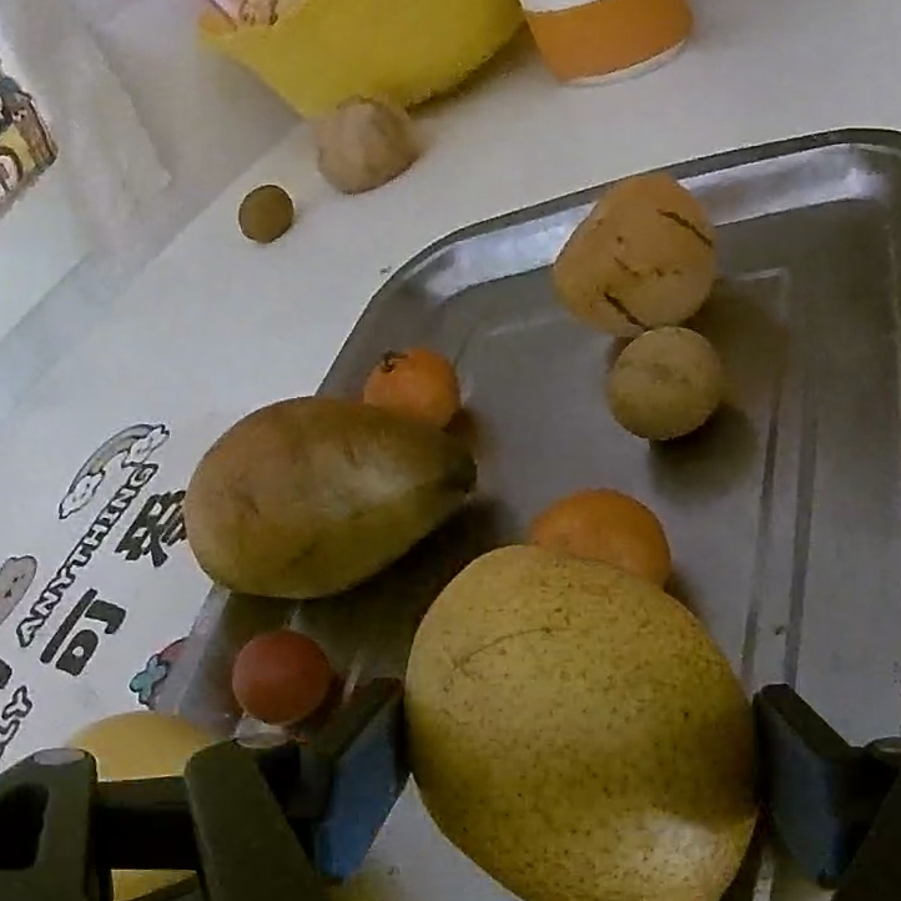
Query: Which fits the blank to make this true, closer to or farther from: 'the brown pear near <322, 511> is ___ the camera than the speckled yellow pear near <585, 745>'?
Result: farther from
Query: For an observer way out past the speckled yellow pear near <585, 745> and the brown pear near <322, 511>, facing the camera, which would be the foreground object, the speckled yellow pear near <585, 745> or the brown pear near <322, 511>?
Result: the brown pear
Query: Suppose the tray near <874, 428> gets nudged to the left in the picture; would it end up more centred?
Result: yes
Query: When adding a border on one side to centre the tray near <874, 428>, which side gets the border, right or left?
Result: right
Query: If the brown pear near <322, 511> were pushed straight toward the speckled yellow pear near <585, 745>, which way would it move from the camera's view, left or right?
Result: right
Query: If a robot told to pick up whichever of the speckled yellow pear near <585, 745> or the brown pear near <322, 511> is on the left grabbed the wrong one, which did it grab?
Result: the speckled yellow pear
